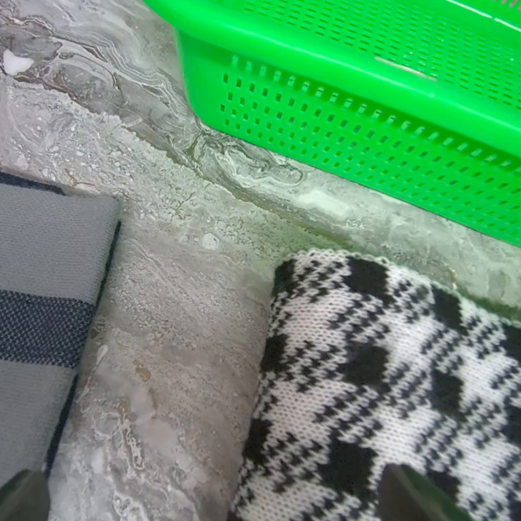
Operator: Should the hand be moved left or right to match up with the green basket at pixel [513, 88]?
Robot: Right, judging by the image.
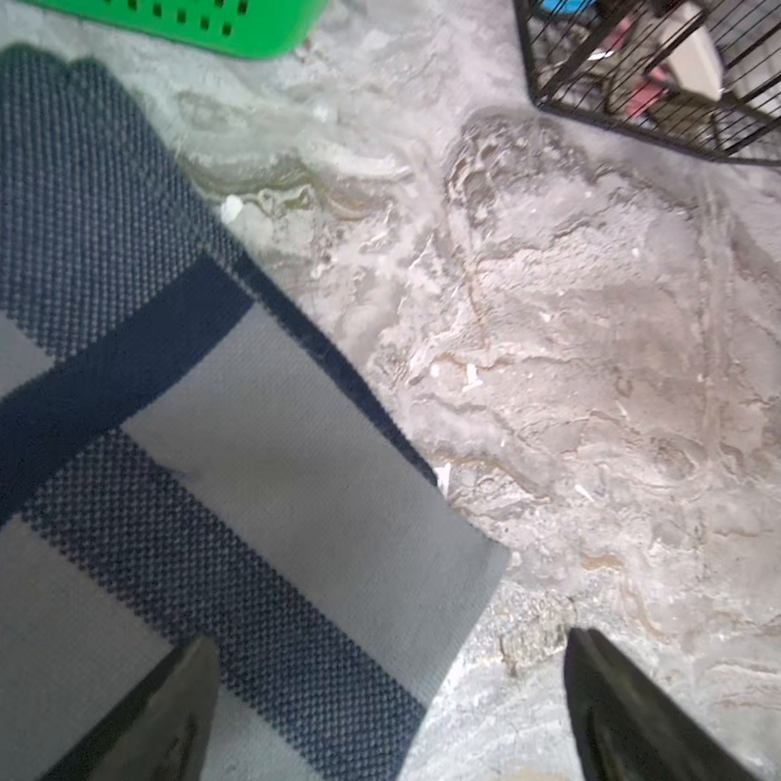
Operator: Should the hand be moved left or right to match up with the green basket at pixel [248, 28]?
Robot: Left, judging by the image.
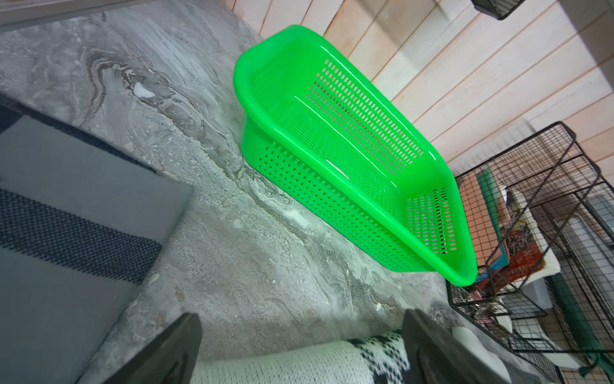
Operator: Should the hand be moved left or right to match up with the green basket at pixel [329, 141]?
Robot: Right, judging by the image.
